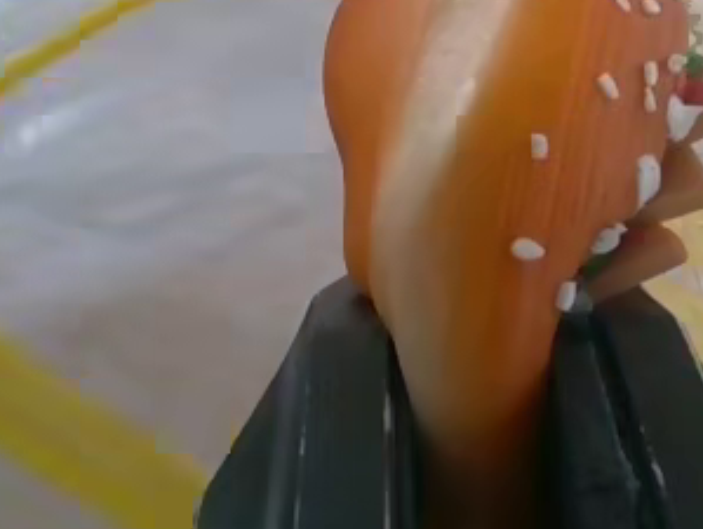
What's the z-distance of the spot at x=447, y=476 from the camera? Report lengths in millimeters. 71 millimeters.
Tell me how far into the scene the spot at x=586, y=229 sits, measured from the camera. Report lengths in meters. 0.070 meters.
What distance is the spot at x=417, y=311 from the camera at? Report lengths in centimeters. 7.0 centimeters.
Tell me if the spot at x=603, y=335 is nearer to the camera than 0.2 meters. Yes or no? Yes.
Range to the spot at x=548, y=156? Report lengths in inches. 2.6 inches.
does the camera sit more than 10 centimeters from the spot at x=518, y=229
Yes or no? No.
